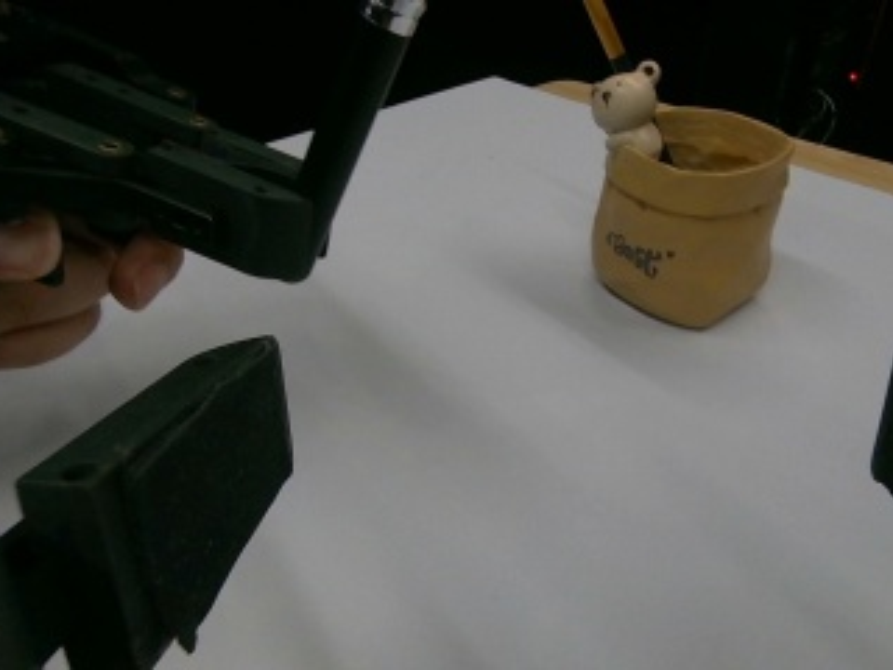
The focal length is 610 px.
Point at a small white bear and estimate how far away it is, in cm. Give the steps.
Location: (623, 101)
Endpoints: (592, 111), (656, 108)
Size in the image = √((656 - 592)² + (111 - 108)²) = 64 px
Real size ≈ 2.6 cm
Depth = focal length × real size / size in the image = 610 × 2.6 / 64 = 24.8 cm
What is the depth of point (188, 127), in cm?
16.7
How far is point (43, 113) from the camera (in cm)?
14.6
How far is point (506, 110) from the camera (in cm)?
52.9
